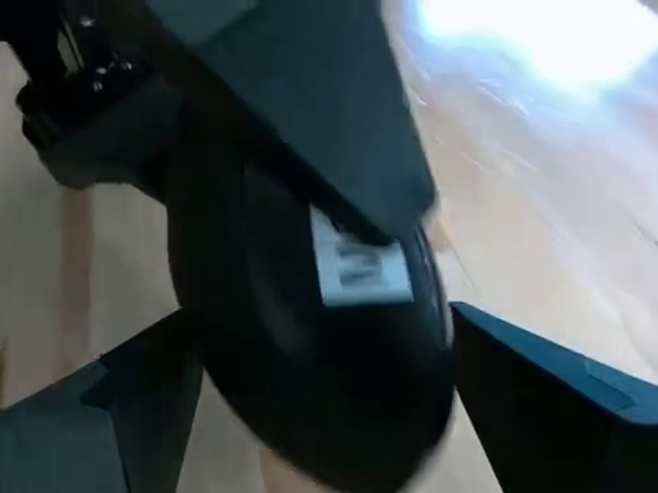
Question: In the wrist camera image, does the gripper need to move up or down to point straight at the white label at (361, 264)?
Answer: up

